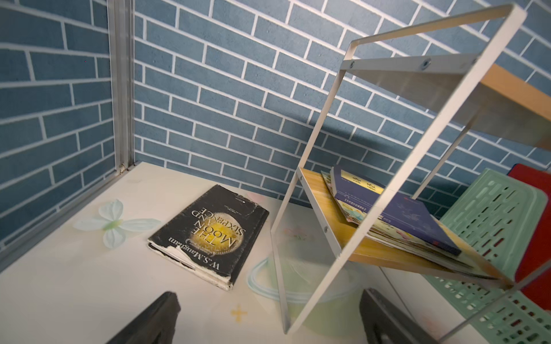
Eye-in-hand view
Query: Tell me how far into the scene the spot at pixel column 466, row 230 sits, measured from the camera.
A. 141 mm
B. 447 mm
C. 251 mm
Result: B. 447 mm
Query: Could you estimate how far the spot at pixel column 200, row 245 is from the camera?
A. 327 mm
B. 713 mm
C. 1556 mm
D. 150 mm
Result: A. 327 mm
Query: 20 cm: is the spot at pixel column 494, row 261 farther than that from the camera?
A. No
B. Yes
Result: B. Yes
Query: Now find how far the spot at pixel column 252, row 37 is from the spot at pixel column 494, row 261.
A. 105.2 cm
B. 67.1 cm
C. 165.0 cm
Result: B. 67.1 cm
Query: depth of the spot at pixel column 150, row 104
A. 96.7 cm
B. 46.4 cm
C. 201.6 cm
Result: B. 46.4 cm
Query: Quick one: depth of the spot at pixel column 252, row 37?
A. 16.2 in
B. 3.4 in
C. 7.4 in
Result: A. 16.2 in
